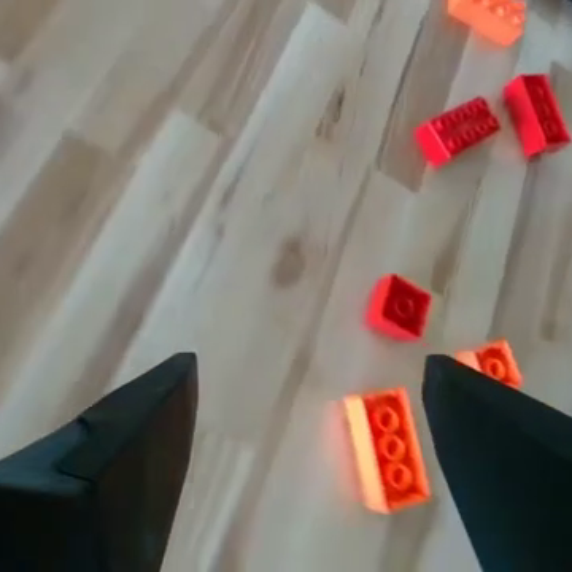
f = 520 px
remaining stroke from the jaw tips to the orange brick at 386,453 ... 14.4 cm.
gripper-frame in-plane gripper move to the orange brick at 386,453 ... 5.3 cm to the right / 12.9 cm down.
